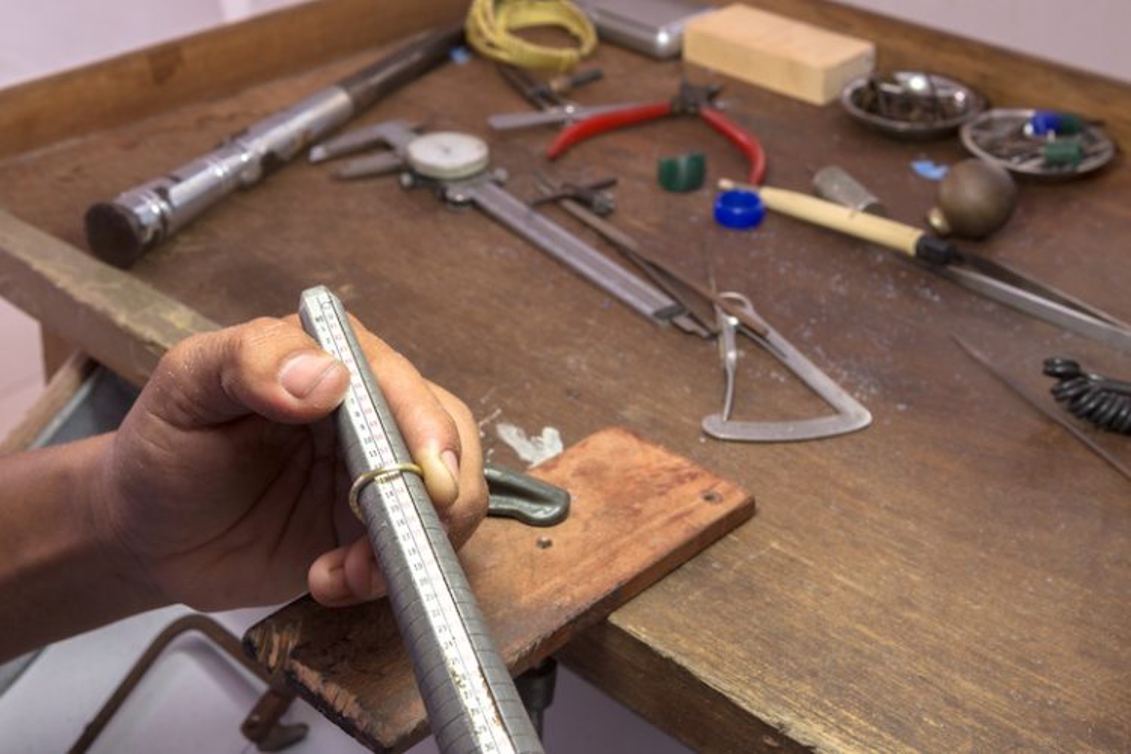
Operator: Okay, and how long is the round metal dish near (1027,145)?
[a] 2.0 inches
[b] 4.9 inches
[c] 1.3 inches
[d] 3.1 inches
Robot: [d] 3.1 inches
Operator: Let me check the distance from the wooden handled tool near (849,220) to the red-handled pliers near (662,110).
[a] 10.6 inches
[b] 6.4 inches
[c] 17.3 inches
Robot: [b] 6.4 inches
